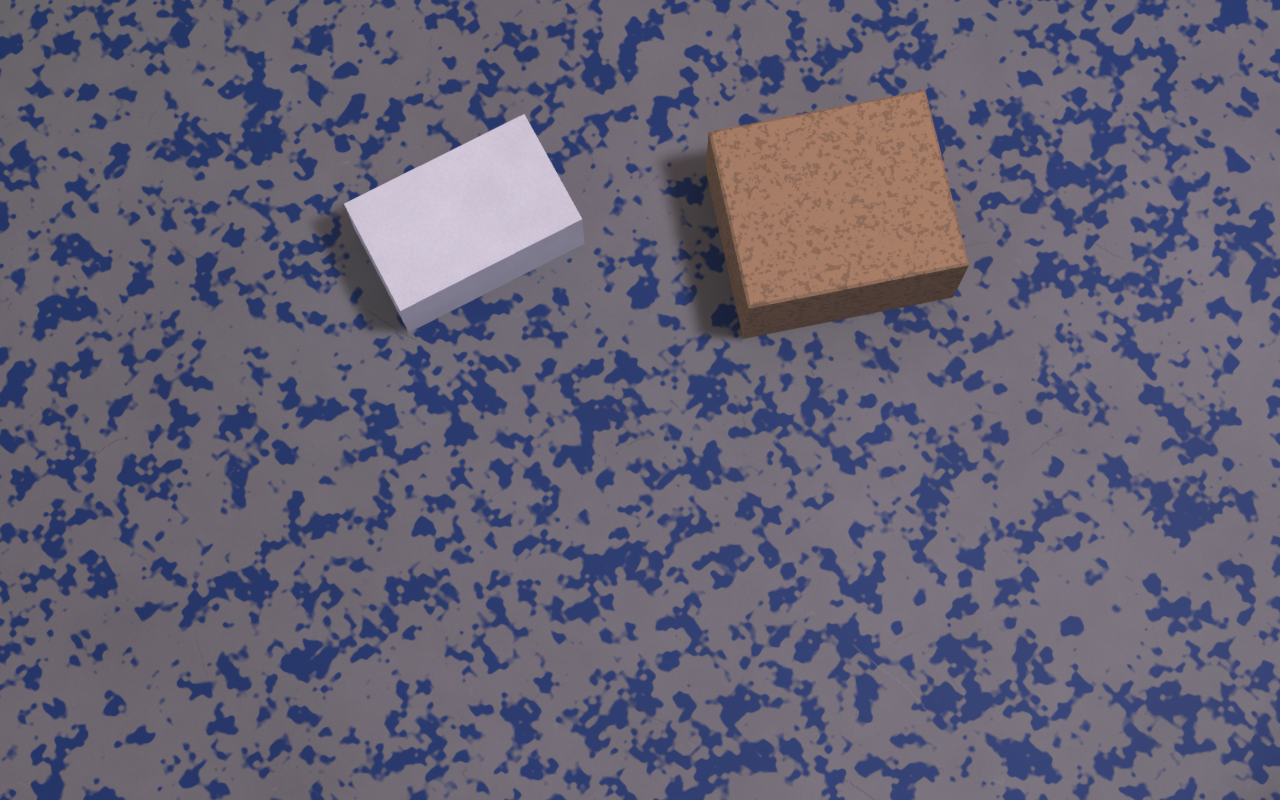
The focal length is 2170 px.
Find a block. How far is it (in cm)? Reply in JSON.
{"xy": [466, 222], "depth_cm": 64.8}
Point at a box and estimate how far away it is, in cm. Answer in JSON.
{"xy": [835, 214], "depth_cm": 63.7}
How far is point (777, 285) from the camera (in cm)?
63.2
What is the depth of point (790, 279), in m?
0.63
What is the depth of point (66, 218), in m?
0.67
